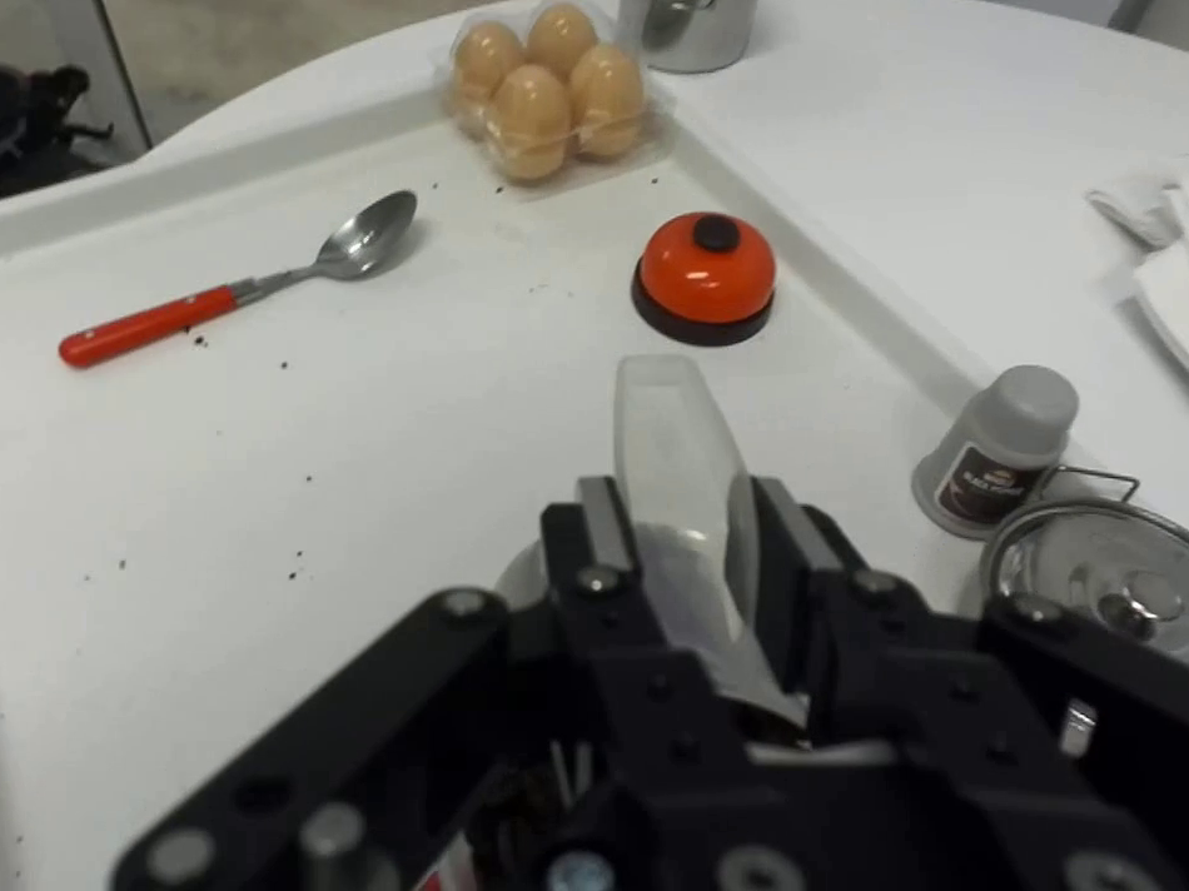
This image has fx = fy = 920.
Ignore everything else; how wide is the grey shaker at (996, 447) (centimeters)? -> roughly 4.0 centimeters
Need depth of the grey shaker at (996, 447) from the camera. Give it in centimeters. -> roughly 35.3 centimeters
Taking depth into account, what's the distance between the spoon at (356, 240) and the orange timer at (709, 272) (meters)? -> roughly 0.181 meters
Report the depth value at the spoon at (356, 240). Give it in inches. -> roughly 18.8 inches
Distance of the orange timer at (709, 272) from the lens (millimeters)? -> roughly 431 millimeters
